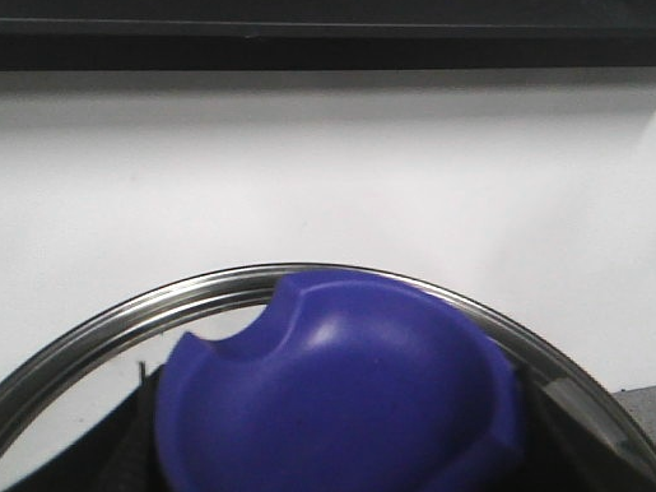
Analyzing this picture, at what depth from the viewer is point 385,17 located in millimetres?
303

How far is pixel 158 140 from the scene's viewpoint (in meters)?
0.36

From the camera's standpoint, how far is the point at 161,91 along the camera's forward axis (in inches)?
13.73

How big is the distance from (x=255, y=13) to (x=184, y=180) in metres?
0.12

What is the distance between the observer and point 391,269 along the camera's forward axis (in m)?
0.43

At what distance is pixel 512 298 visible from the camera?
47.5cm

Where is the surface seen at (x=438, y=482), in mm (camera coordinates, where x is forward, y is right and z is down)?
(95, 17, 35)

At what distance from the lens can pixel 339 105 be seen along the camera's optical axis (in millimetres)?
380

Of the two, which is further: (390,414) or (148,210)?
(148,210)

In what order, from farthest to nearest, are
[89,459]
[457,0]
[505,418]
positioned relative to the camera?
[457,0] > [505,418] > [89,459]

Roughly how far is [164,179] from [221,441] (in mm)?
289

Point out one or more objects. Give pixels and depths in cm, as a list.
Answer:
- blue knob [336,418]: 10.9 cm

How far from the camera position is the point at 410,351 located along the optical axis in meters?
0.12

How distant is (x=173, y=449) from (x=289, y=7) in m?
0.24

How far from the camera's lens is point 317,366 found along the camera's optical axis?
0.11m

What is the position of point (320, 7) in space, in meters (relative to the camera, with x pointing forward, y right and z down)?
(0.297, -0.004, -0.113)

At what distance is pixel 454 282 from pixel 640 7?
0.686ft

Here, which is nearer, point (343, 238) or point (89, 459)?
point (89, 459)
